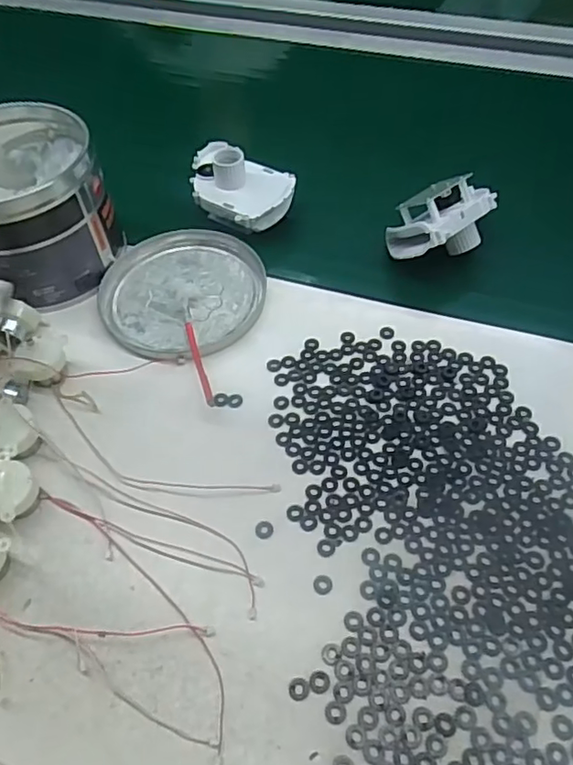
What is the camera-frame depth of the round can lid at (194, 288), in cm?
46.3
